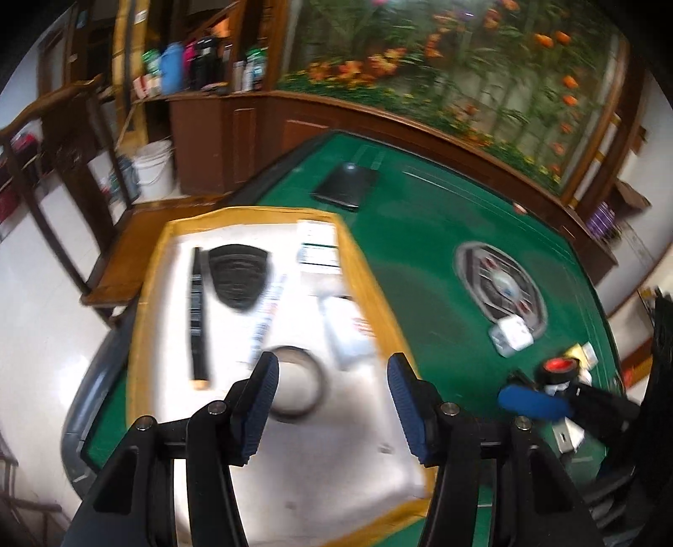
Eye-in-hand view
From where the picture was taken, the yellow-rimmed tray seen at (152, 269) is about 7.1 inches away.
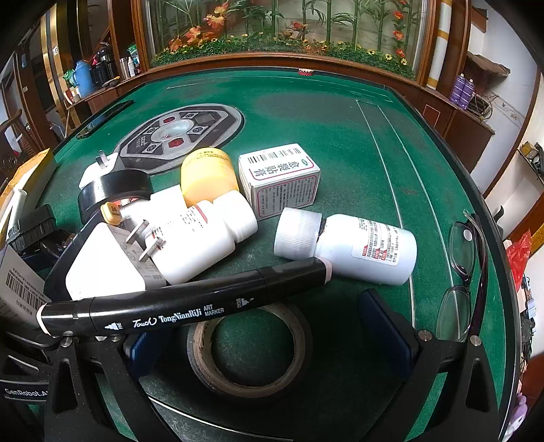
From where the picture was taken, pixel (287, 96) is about 12.2 inches away.
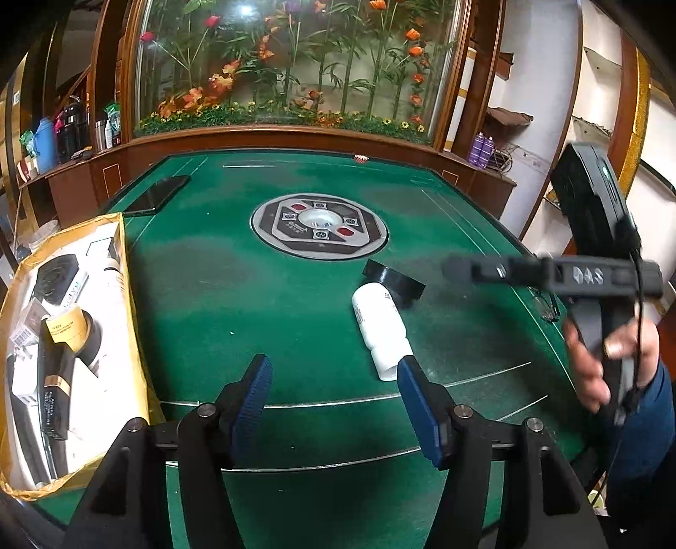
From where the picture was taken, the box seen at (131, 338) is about 5.0 inches away.
